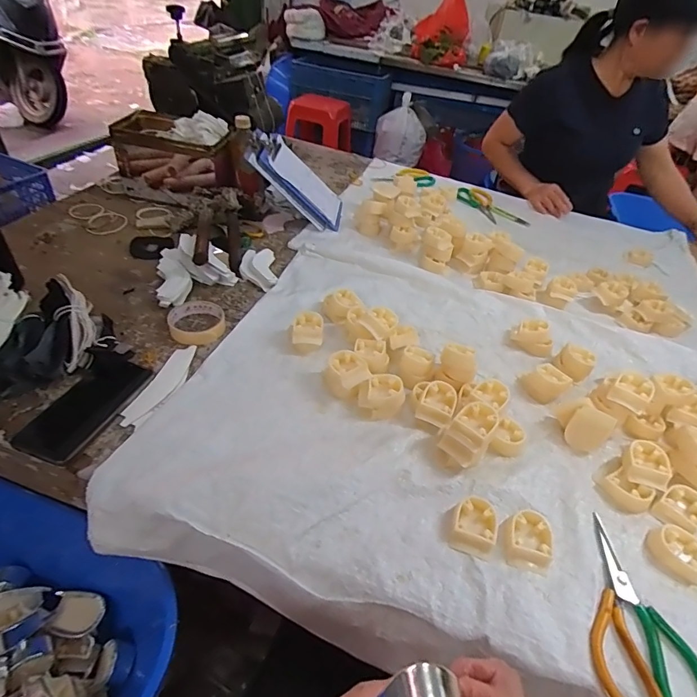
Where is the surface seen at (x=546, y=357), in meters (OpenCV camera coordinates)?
(0.340, 0.015, 0.729)

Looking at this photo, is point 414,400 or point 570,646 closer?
point 570,646

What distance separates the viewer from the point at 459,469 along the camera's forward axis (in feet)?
1.755

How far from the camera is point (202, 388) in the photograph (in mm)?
584

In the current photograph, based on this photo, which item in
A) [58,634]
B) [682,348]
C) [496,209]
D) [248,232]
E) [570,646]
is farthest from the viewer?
[496,209]

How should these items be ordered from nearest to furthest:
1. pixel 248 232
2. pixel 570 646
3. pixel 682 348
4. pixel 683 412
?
pixel 570 646 < pixel 683 412 < pixel 682 348 < pixel 248 232

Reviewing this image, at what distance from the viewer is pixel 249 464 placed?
50.1 cm

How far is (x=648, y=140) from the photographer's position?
1263 millimetres

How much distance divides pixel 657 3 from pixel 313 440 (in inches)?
51.43

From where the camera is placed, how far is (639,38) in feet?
3.424

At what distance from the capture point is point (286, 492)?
1.563 ft

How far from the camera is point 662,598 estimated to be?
447 mm

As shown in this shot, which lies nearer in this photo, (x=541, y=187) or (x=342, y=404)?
(x=342, y=404)

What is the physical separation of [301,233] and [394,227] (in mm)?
207

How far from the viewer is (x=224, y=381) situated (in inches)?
23.58

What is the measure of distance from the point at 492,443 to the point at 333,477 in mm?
220

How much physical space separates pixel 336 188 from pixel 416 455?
0.877 meters

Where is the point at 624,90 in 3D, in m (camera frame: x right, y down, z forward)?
(0.747, -0.696, 1.148)

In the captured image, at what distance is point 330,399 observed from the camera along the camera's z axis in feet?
1.975

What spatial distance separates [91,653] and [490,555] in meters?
0.499

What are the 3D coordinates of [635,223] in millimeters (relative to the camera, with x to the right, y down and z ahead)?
(929, -406, 1376)

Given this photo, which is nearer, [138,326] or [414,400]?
[414,400]

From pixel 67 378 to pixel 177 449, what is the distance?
18.8 centimetres
